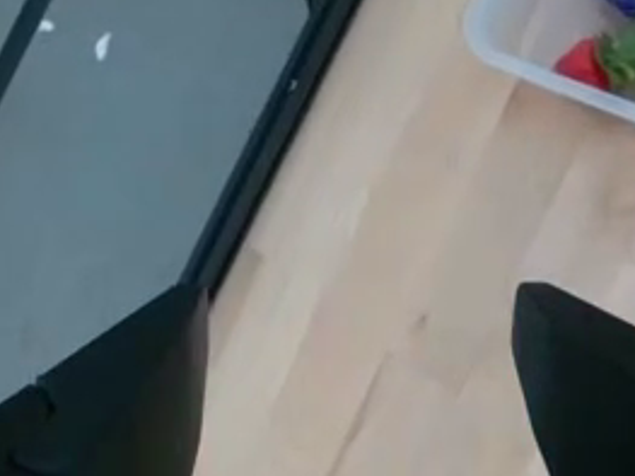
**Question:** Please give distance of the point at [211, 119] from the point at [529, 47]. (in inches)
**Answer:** 44.2 in

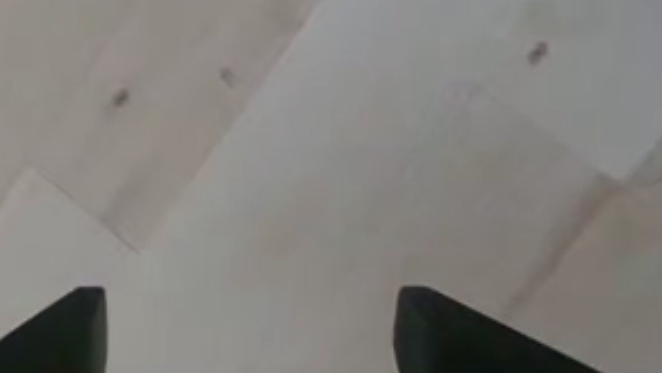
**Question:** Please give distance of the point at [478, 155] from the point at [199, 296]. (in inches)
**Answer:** 3.5 in

